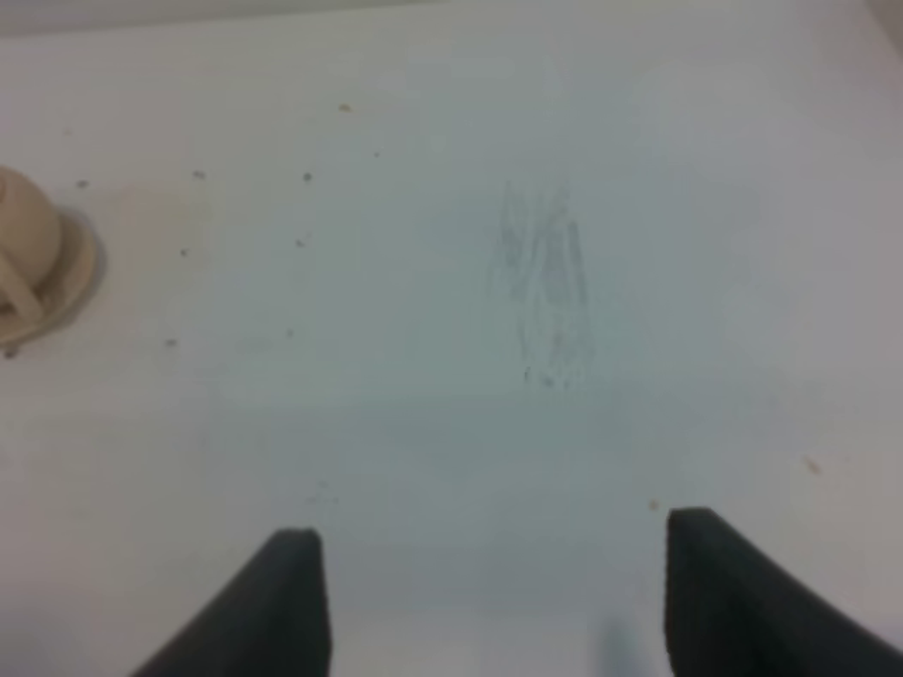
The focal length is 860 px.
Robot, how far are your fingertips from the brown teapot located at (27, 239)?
About 347 mm.
